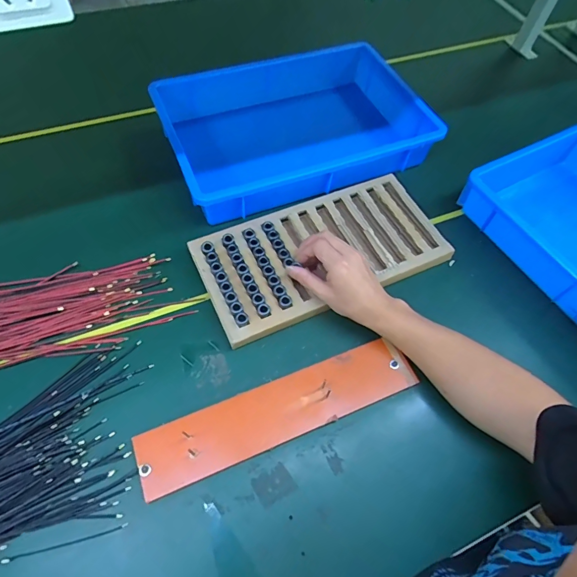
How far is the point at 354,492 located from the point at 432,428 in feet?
0.388

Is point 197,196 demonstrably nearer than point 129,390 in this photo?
No

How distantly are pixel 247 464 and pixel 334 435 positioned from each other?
10.5cm

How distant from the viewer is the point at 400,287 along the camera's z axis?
0.567 metres

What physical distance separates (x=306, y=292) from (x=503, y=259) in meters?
0.313

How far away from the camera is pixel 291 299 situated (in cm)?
51.5

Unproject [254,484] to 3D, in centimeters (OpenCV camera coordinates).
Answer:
(-3.8, 21.6, 42.8)

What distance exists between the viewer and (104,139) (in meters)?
0.622

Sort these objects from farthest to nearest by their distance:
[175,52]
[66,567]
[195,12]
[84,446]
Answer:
[175,52] > [195,12] > [84,446] > [66,567]

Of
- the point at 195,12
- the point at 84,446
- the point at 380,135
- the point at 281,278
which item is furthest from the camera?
the point at 195,12

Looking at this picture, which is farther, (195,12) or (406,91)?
(195,12)

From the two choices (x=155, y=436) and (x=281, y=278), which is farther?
(x=281, y=278)

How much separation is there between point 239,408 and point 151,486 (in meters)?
0.121

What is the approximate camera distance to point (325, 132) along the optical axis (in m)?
0.743

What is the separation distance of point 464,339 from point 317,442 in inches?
8.37

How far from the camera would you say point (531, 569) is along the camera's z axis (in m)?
0.276

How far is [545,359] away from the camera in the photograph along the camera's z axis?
21.01 inches

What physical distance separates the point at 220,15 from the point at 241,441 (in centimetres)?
129.6

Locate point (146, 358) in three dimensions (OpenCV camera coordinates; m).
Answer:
(-0.180, 0.089, 0.491)

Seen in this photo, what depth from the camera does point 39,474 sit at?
1.361 ft

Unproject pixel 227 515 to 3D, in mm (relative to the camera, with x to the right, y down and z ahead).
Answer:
(-65, 242, 412)

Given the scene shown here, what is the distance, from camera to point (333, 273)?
47.5 centimetres

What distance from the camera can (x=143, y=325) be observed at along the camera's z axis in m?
0.512
